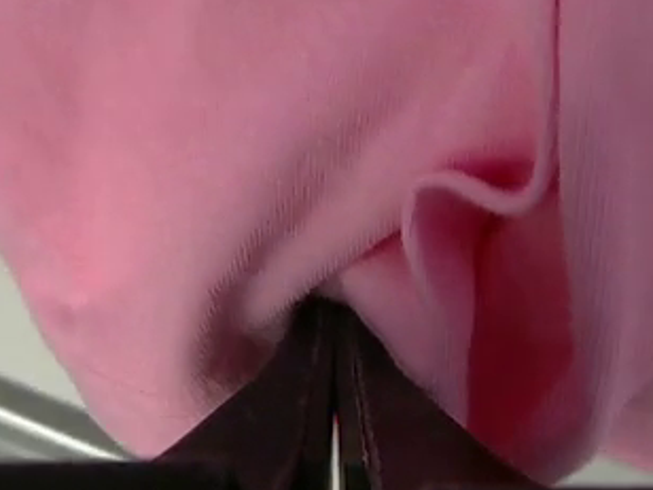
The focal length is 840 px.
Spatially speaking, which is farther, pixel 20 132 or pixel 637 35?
pixel 20 132

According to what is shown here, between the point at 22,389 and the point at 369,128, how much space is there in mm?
127

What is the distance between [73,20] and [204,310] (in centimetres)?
5.1

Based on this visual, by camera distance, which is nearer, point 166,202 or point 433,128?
point 433,128

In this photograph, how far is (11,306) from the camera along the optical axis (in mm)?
176

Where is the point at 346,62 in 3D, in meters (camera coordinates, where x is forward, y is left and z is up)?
(0.111, -0.003, 0.024)

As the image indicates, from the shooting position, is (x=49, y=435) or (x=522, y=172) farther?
(x=49, y=435)

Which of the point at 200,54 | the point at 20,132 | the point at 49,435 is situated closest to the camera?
the point at 200,54

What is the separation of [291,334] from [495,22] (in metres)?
0.054

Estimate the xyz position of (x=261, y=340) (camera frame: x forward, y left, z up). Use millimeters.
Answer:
(146, 11, -16)

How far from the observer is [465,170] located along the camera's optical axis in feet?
0.369

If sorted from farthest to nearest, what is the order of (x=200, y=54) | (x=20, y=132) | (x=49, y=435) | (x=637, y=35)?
(x=49, y=435) → (x=20, y=132) → (x=200, y=54) → (x=637, y=35)

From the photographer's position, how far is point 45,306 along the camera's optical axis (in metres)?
0.160

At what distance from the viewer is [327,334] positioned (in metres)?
0.125

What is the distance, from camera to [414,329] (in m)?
0.123

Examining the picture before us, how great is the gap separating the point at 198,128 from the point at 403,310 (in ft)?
0.135

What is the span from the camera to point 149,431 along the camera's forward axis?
0.166 meters

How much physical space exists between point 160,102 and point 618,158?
67 mm

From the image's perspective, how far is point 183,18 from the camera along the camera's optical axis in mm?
117

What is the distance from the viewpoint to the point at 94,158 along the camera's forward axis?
139mm

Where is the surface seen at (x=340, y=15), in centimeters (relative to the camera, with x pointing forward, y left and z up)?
(10.8, -0.2, 3.0)

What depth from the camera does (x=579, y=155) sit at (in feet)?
0.338

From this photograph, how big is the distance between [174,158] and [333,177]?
0.087ft
